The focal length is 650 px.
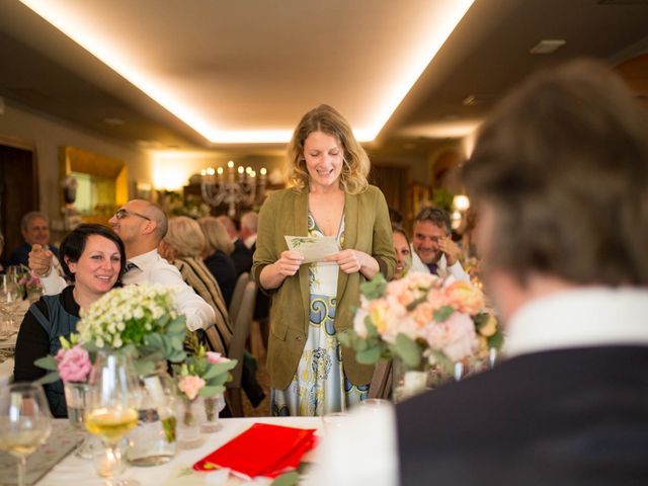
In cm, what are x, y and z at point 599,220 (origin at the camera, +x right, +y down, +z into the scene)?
(29, -2, 68)

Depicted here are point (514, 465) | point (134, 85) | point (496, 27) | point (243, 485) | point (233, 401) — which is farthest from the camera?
point (134, 85)

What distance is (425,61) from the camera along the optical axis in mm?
6039

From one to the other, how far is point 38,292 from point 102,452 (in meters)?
2.55

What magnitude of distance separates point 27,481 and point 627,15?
4.60 meters

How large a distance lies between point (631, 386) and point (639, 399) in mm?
15

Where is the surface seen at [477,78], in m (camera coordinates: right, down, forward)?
(1.46, -1.56, 6.15)

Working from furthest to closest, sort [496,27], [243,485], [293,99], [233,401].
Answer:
[293,99] → [496,27] → [233,401] → [243,485]

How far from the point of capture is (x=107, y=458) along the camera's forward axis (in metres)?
1.42

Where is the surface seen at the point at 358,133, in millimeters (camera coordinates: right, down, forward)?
(553, -1739, 10258)

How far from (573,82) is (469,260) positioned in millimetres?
4135

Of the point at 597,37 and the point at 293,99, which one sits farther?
the point at 293,99

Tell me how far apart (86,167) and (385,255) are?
7380mm

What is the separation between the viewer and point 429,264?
409cm

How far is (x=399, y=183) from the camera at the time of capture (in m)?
13.0

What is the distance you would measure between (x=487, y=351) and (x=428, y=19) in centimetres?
396

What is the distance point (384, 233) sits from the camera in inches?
100

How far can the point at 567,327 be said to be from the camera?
69 centimetres

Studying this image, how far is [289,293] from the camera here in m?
2.41

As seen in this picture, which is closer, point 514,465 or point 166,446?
point 514,465

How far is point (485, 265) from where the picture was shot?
0.81m

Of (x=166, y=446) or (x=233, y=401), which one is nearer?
(x=166, y=446)

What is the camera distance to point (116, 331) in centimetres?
145
